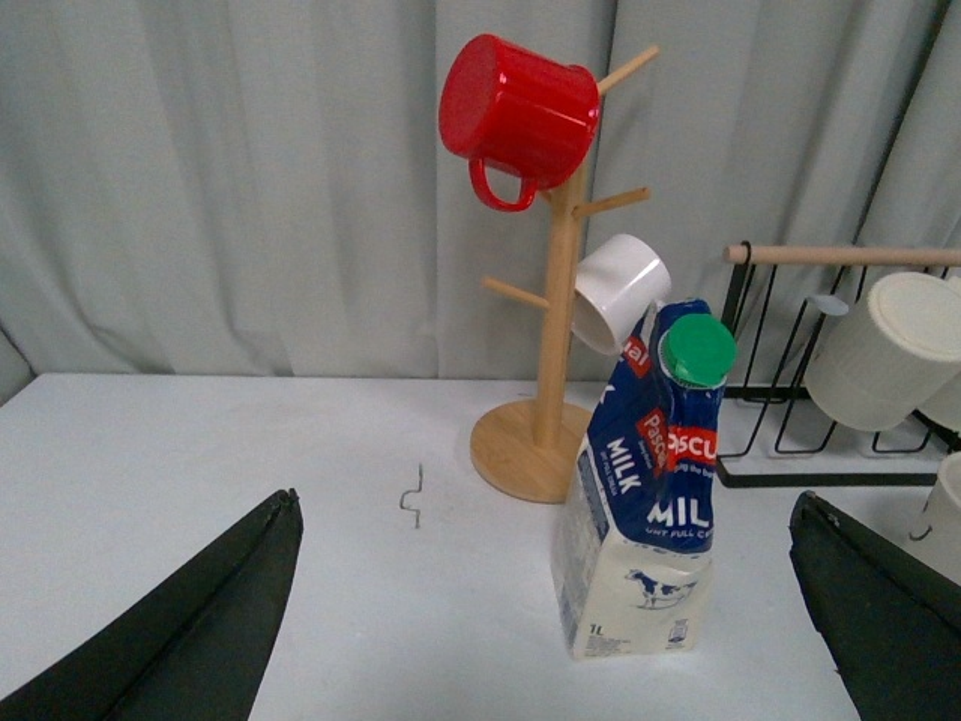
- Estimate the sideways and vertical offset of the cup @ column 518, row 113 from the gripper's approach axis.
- 1.2 cm to the right; 2.9 cm up.
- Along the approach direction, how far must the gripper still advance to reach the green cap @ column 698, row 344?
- Approx. 14.7 cm.
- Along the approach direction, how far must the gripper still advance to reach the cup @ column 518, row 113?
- Approx. 26.2 cm.
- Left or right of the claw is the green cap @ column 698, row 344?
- Right.
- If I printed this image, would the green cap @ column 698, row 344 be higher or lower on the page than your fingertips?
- Higher.
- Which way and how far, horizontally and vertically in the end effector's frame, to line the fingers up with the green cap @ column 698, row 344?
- 8.4 cm to the right; 4.8 cm down.
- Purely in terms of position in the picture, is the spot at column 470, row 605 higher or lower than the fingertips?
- Lower.
